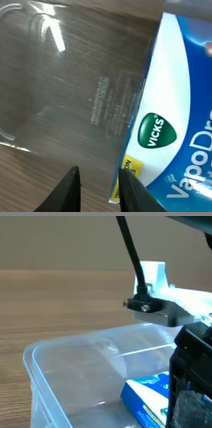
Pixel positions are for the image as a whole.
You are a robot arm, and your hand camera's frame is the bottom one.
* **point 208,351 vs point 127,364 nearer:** point 208,351
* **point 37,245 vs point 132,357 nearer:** point 132,357
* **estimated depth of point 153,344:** 343 mm
